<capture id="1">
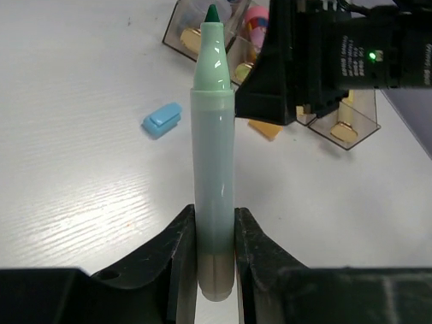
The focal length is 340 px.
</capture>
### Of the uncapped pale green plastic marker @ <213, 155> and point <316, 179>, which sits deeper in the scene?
point <316, 179>

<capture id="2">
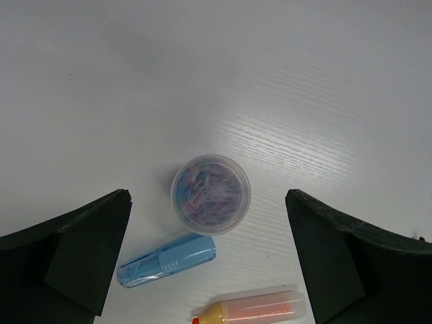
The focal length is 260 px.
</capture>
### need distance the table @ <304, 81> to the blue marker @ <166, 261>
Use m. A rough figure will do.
~0.22 m

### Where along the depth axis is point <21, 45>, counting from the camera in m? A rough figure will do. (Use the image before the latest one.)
~0.35 m

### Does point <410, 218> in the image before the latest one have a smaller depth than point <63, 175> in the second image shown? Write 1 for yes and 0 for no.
0

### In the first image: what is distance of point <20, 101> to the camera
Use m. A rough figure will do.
~0.32 m

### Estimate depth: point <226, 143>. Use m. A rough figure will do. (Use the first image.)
~0.11 m

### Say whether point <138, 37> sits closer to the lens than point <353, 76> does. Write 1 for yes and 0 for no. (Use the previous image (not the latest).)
0

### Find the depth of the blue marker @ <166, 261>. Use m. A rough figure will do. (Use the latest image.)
~0.22 m

